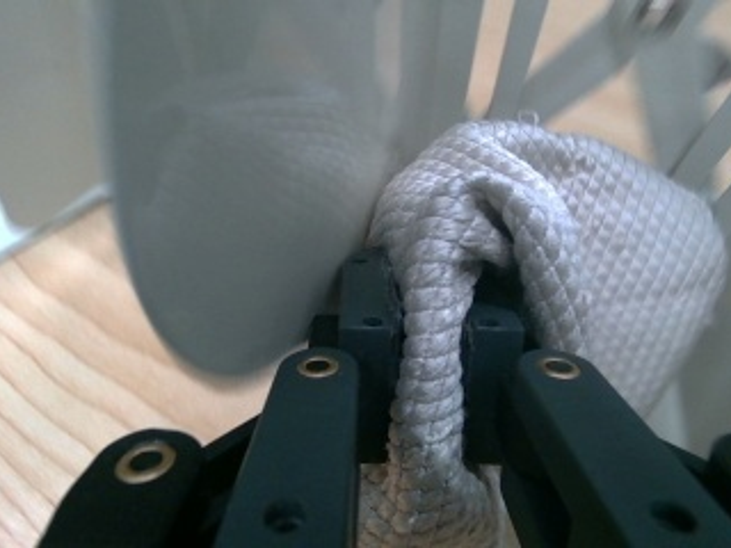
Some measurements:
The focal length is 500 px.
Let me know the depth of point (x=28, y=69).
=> It's about 14.0 centimeters away.
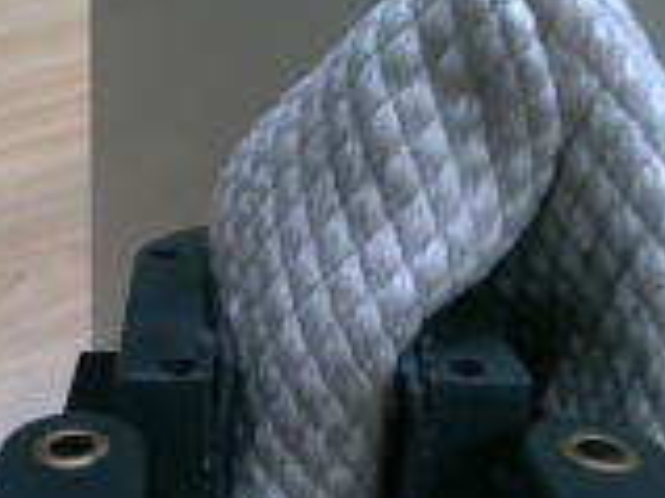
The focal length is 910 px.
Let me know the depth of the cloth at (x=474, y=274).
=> It's about 8.6 centimeters away.
